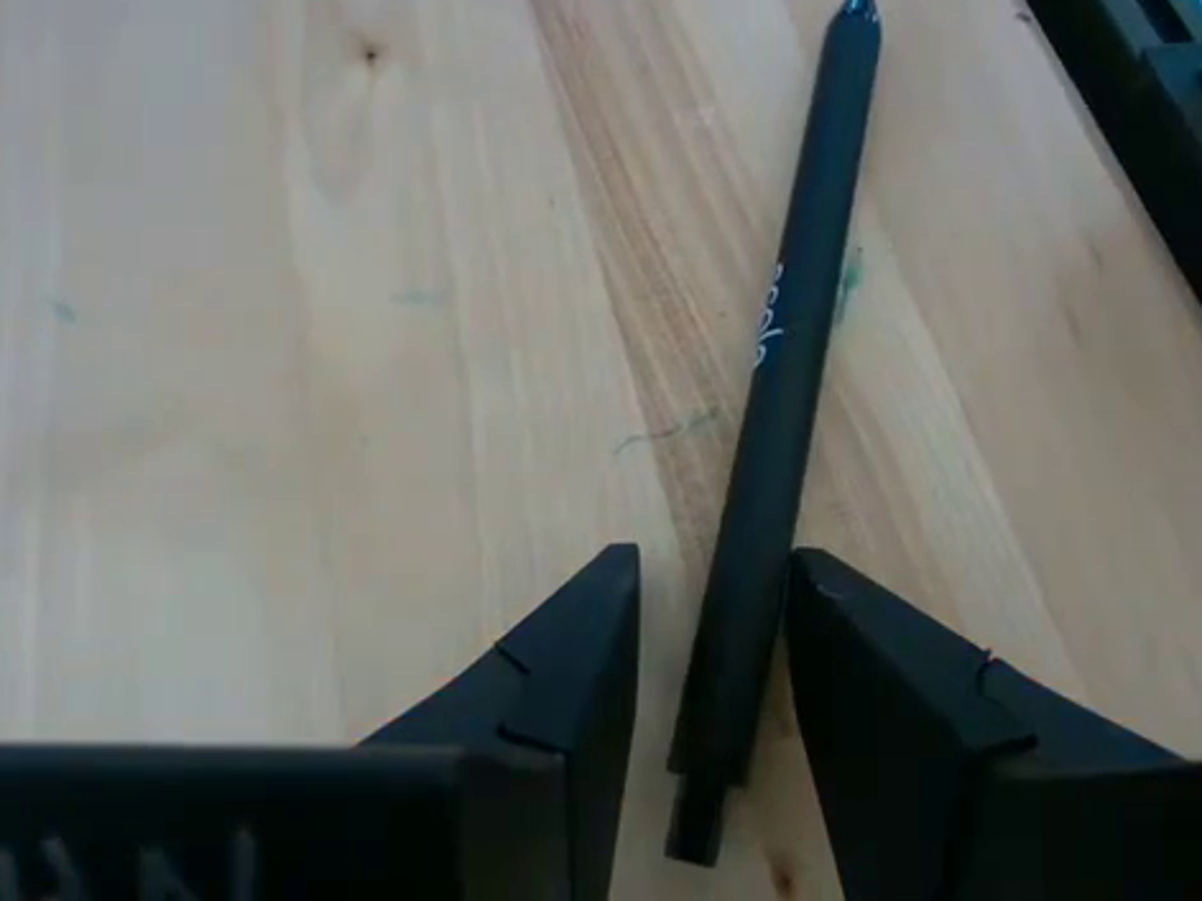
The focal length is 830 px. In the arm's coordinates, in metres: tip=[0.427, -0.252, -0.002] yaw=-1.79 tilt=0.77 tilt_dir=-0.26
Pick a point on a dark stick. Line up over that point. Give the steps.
Dark stick: at (715, 736)
Spot straight below the gripper: (716, 594)
Offset right in the picture: about -0.002 m
Offset up in the picture: about -0.019 m
Picture right, in the arm's axes = (cos(yaw), sin(yaw)) = (cos(-1.79), sin(-1.79)) = (-0.217, -0.976)
Picture up, in the arm's axes = (-sin(yaw), cos(yaw)) = (0.976, -0.217)
Move = offset right * picture right + offset up * picture up = -0.002 * (-0.217, -0.976) + (-0.019) * (0.976, -0.217) = (-0.018, 0.006) m
Target = tip + move = (0.427, -0.252) + (-0.018, 0.006) = (0.409, -0.246) m
Length of the move = sqrt((-0.018)^2 + 0.006^2) = 0.019 m
Lined up before the move (within 0.02 m)? 0.019 < 0.02, so yes
